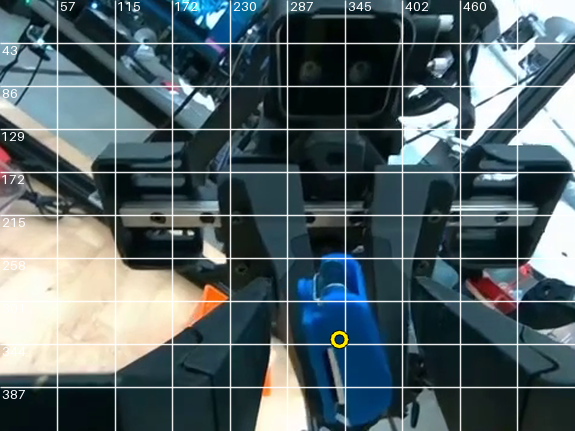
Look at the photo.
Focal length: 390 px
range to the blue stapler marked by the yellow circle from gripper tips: 1 in
